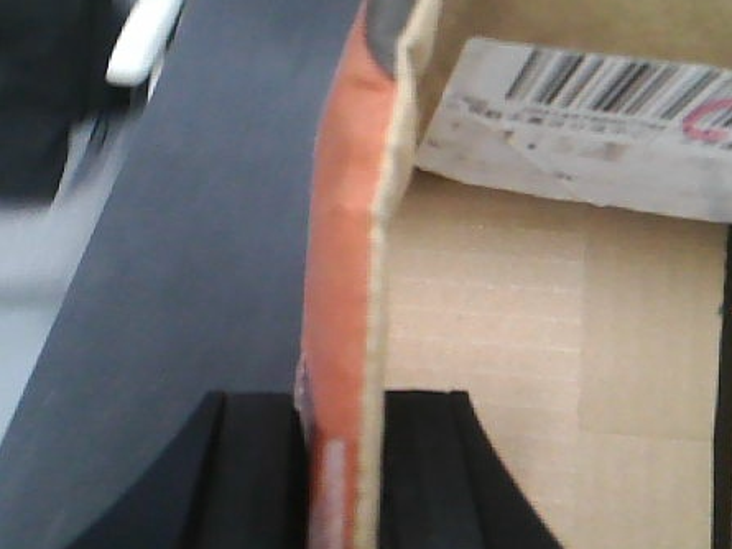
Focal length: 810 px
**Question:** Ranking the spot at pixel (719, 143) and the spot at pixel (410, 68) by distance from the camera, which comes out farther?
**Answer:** spot at pixel (719, 143)

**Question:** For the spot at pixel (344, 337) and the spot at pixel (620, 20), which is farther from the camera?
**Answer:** spot at pixel (620, 20)

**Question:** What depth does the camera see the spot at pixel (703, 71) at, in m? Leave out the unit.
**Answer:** 0.149

